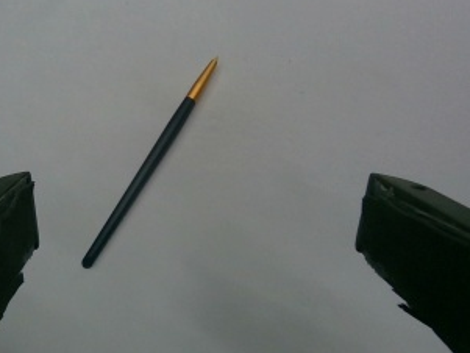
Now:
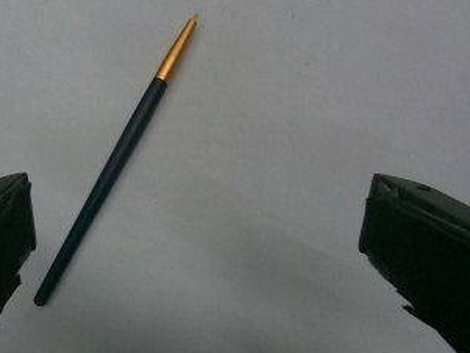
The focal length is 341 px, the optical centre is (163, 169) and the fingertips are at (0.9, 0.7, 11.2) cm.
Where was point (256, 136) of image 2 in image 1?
[267, 141]
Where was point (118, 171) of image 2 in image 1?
[154, 167]
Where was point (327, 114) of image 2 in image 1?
[321, 127]
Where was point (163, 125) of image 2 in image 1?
[191, 132]
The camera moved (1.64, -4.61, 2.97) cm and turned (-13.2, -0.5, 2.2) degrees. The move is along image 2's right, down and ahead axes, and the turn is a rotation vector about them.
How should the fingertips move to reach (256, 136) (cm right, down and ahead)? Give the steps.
In image 1: (267, 141)
Lens distortion: small
Corrected for the turn = (267, 141) rotated by (13.2, 0.5, -2.2) degrees = (273, 54)
Parallax in y = 54 - 136 = -82 px
Pixels from centre = 54 - 169 = -115 px
Depth = (focal length · move down - pixels from centre · move ahead) / parallax = (341 · (-4.61) - (-115) · 2.97) / (-82) = (-1572.01 - (-341.55)) / (-82) = -1230.46 / (-82) = 15.0 cm
Right of the camera = (x - centre x) · depth / focal length = (256 - 163) · 15.0 / 341 = 4.1 cm
Down from the camera = (y - centre y) · depth / focal length = (136 - 169) · 15.0 / 341 = -1.5 cm
Offset = (right, down, depth) - fingertips = (4.1, -1.5, 15.0) - (0.9, 0.7, 11.2) = (3.2, -2.2, 3.8) cm
Is that point where the fingertips would close? no
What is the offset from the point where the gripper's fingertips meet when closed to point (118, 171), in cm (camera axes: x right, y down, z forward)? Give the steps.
In image 1: (154, 167)
Lens distortion: small
Corrected for the turn = (154, 167) rotated by (13.2, 0.5, -2.2) degrees = (155, 87)
Parallax in y = 87 - 171 = -84 px
Pixels from centre = 87 - 169 = -82 px
Depth = (focal length · move down - pixels from centre · move ahead) / parallax = (341 · (-4.61) - (-82) · 2.97) / (-84) = (-1572.01 - (-243.54)) / (-84) = -1328.47 / (-84) = 15.8 cm
Right of the camera = (x - centre x) · depth / focal length = (118 - 163) · 15.8 / 341 = -2.1 cm
Down from the camera = (y - centre y) · depth / focal length = (171 - 169) · 15.8 / 341 = 0.1 cm
Offset = (right, down, depth) - fingertips = (-2.1, 0.1, 15.8) - (0.9, 0.7, 11.2) = (-3.0, -0.6, 4.6) cm
Is that point where the fingertips would close? no
